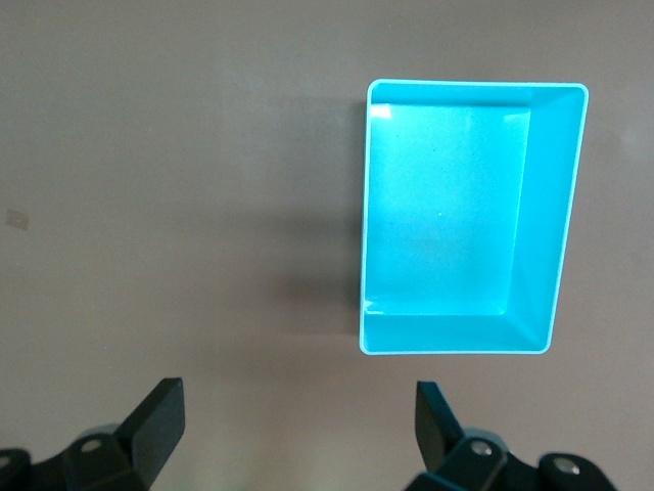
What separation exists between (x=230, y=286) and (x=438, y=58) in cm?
41.7

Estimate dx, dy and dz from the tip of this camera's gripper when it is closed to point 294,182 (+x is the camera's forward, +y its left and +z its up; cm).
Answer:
(37.4, 3.6, 14.7)

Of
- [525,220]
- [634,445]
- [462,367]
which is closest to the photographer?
[525,220]

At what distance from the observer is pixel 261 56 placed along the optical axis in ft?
1.645

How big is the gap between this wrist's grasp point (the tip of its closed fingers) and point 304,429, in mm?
514

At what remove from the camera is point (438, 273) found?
57.1 cm

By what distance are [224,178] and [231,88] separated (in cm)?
11.6

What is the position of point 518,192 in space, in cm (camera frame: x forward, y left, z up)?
(54.5, -26.2, 7.5)

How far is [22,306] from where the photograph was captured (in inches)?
22.43

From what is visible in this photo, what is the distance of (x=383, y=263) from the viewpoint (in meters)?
0.566

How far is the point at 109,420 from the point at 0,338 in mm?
201

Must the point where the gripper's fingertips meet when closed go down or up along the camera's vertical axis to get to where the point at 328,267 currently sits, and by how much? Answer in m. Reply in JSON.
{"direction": "up", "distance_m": 0.031}

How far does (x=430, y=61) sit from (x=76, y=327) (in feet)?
2.042

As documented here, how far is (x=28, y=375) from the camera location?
59.5 cm

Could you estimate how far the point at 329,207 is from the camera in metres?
0.546

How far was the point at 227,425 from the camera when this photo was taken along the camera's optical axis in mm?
620

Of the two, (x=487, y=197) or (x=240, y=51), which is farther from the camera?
(x=487, y=197)

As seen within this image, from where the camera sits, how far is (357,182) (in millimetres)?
539

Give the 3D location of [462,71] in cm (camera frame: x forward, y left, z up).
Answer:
(51.0, -17.2, 22.8)

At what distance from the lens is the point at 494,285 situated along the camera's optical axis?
1.888ft

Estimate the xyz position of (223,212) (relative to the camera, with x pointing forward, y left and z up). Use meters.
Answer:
(0.545, 0.146, 0.048)

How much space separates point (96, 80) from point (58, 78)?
4.8cm

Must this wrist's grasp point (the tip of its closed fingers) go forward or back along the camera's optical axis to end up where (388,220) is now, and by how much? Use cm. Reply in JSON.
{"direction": "forward", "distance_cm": 38.8}

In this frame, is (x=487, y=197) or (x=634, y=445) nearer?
(x=487, y=197)

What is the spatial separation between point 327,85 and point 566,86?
0.901 feet

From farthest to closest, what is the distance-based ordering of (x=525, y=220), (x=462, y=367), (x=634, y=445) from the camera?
(x=634, y=445)
(x=462, y=367)
(x=525, y=220)

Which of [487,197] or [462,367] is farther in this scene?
[462,367]
